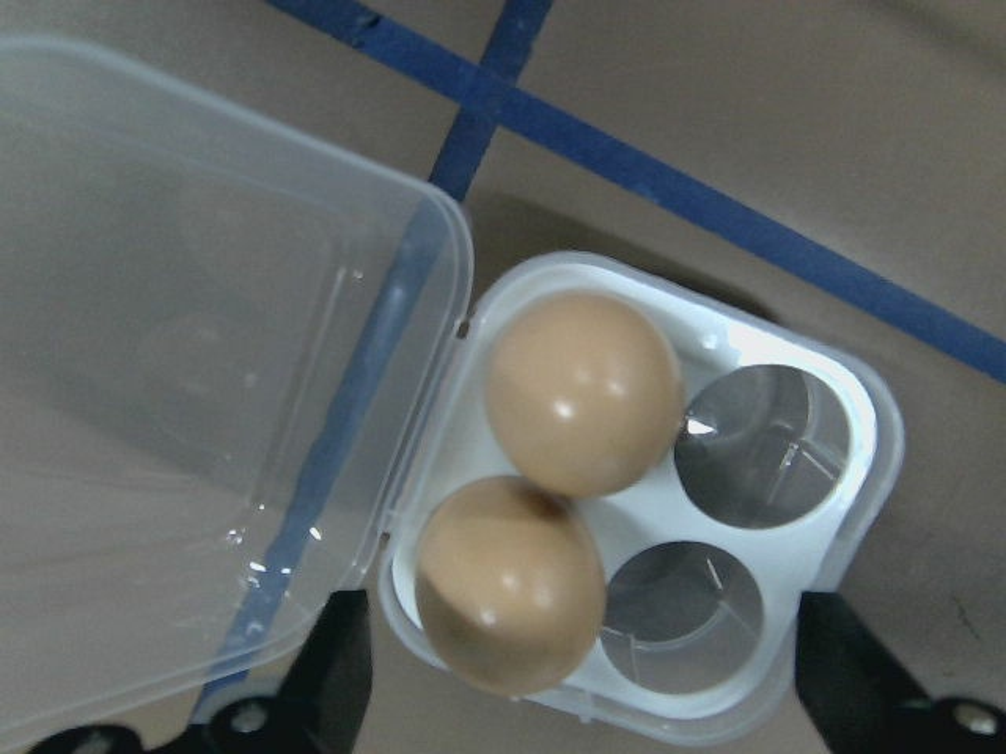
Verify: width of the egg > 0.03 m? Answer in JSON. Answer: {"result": true}
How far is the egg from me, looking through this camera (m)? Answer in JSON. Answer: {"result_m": 0.146}
